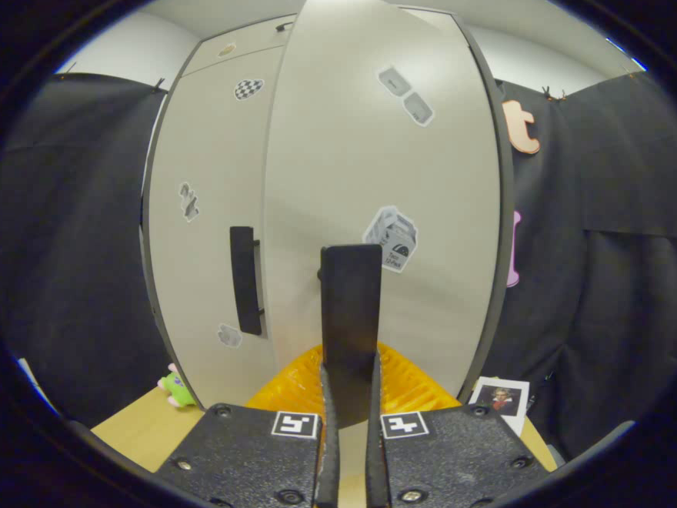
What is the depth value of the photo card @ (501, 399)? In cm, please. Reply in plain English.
From where the picture was taken, the photo card @ (501, 399) is about 45.7 centimeters away.
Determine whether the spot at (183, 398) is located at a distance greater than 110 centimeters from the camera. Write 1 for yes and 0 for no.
0
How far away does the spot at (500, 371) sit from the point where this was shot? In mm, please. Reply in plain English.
From the lens, the spot at (500, 371) is about 815 millimeters away.
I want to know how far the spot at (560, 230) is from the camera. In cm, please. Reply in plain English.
The estimated depth of the spot at (560, 230) from the camera is 66.5 centimeters.
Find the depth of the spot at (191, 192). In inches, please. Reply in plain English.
The estimated depth of the spot at (191, 192) from the camera is 11.5 inches.
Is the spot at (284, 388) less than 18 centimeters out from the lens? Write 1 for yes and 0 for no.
1
